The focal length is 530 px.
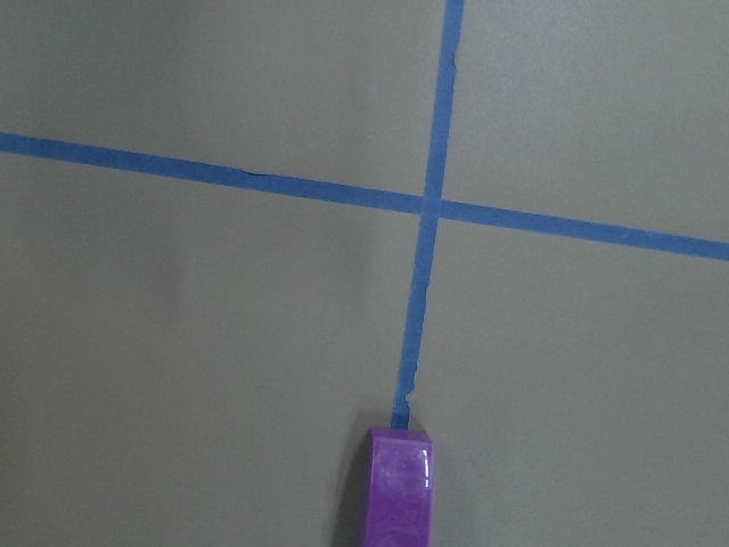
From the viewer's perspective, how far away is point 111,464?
0.903 ft

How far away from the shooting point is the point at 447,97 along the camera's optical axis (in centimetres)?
28.9

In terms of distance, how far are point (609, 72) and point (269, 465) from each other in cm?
28.5

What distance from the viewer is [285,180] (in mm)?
283

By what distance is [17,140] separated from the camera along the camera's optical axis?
275 mm

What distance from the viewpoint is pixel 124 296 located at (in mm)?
277

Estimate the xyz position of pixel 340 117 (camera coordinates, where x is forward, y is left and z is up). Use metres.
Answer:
(0.285, 0.013, 0.085)

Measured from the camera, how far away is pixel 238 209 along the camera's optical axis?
0.282 metres

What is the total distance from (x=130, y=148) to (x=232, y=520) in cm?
20.3

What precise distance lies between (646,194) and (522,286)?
0.288 feet

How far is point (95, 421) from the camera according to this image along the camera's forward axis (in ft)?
0.903

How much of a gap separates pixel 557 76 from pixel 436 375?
0.178 meters

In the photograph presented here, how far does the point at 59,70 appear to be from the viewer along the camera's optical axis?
0.277 meters

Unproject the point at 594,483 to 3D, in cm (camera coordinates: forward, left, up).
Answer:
(29.1, -12.6, -11.4)

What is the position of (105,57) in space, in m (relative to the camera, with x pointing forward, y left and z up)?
(0.278, 0.137, 0.115)

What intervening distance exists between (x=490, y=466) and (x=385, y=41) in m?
0.238

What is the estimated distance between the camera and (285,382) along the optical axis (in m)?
0.282

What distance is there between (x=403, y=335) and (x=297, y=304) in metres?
0.059
